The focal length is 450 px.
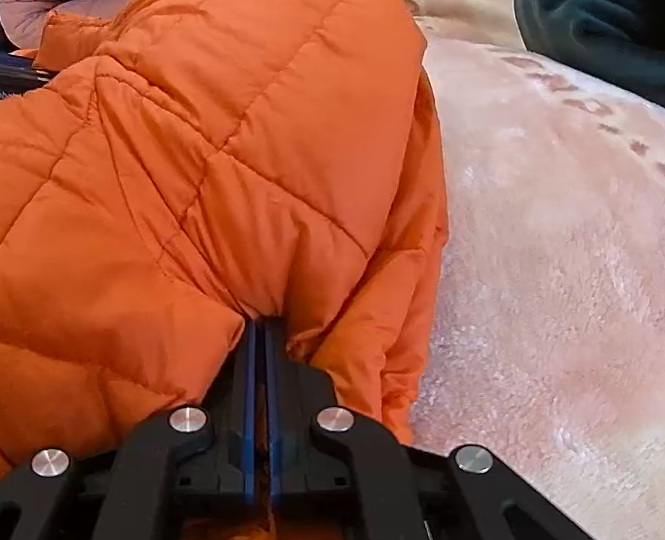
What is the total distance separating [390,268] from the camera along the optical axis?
0.389ft

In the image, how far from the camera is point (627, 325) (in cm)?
12.6

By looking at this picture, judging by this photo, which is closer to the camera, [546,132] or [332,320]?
[332,320]

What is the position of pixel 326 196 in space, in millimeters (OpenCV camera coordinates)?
(-2, -19, 110)

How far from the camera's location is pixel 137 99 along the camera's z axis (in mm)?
105

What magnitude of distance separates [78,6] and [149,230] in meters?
0.346

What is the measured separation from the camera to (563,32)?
0.247m

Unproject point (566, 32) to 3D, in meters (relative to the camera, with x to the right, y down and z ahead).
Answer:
(0.169, -0.156, 0.244)

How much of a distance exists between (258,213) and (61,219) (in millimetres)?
47

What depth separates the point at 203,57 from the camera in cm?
11.2

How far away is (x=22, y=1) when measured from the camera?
272mm

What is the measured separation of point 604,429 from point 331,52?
0.140 meters

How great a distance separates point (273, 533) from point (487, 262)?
0.361 ft

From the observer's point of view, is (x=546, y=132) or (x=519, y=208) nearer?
(x=519, y=208)

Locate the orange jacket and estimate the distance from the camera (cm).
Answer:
(123, 223), 9.5 cm

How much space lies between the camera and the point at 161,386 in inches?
3.41

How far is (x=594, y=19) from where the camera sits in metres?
0.230

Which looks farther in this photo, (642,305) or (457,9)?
(457,9)
